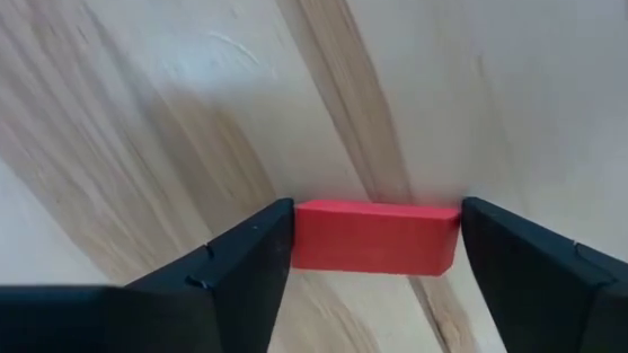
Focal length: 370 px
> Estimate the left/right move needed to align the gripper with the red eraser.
Left by 0.7 cm.
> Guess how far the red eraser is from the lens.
9.7 cm.
